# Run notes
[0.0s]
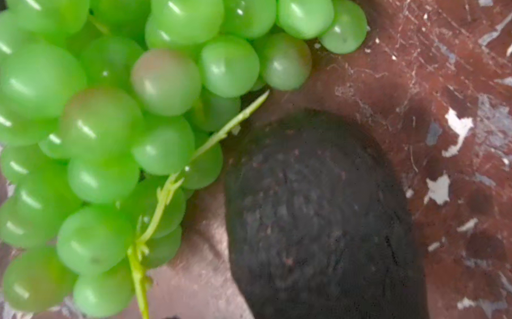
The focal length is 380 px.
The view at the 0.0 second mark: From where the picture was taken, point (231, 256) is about 11.1 cm away.
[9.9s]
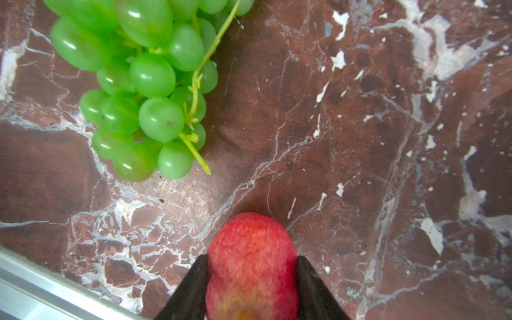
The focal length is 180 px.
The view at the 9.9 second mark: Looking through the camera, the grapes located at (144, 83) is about 7.7 cm away.
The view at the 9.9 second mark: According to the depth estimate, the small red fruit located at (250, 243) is 8.5 cm from the camera.
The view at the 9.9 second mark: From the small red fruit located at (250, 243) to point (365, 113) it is 11.0 cm.
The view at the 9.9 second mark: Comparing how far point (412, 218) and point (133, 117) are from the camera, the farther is point (412, 218).
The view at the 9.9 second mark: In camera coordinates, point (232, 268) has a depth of 7.9 cm.
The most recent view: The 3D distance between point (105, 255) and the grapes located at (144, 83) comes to 12.8 cm.
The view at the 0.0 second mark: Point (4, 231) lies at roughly 15.4 cm from the camera.
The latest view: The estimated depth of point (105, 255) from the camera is 13.3 cm.
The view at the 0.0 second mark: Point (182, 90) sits 11.3 cm from the camera.
